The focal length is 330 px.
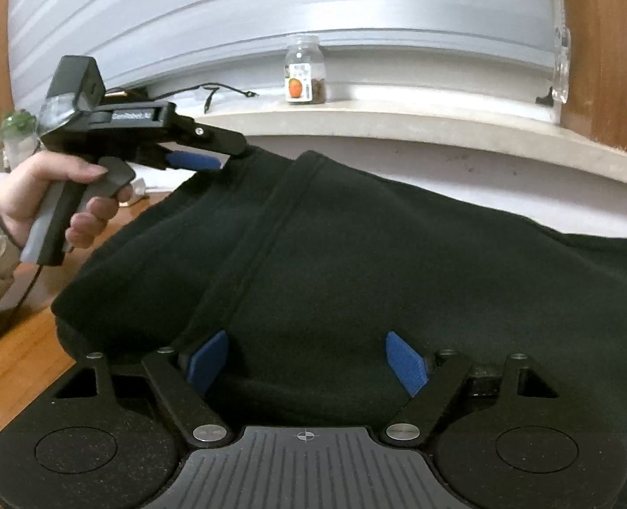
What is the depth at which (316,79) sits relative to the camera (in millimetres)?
347

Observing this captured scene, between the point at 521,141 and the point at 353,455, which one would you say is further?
the point at 521,141

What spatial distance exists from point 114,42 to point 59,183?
394 millimetres

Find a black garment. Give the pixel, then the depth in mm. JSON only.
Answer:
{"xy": [366, 251], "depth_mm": 199}

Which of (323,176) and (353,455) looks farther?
(323,176)

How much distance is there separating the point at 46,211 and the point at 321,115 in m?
0.254

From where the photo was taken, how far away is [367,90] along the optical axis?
1.276 ft

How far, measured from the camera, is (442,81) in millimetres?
356

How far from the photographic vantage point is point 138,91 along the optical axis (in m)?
0.431

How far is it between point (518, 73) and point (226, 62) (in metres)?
0.386

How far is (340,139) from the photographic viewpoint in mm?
336

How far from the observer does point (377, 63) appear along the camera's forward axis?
1.191 feet

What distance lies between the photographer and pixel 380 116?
0.276 m

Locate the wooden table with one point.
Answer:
(15,361)

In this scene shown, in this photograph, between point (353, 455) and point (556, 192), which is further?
point (556, 192)

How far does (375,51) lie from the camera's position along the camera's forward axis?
0.349 m

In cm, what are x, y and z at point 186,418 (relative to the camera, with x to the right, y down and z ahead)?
(-2.8, 3.6, 6.1)

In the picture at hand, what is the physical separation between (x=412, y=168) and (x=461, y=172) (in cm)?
5.4

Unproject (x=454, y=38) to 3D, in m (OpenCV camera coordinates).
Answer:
(0.167, -0.258, 0.298)
